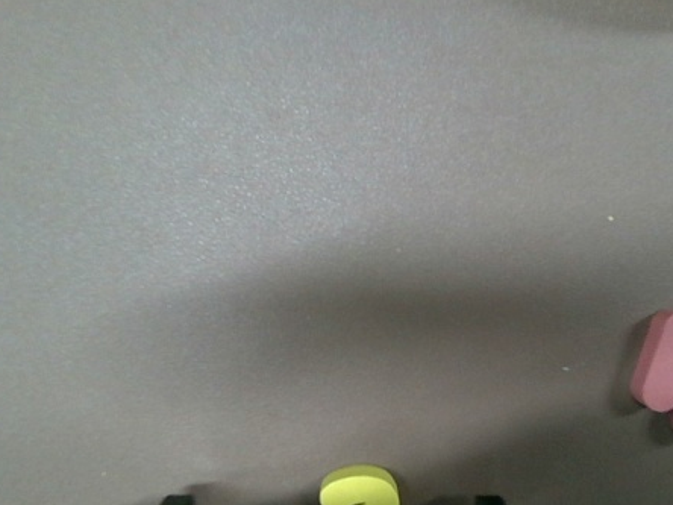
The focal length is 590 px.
[INFO] point x=243, y=205 z distance from camera: 15.2 cm
[INFO] sensor-to-point x=223, y=158 distance: 15.2 cm
[INFO] point x=313, y=375 depth estimate: 15.2 cm
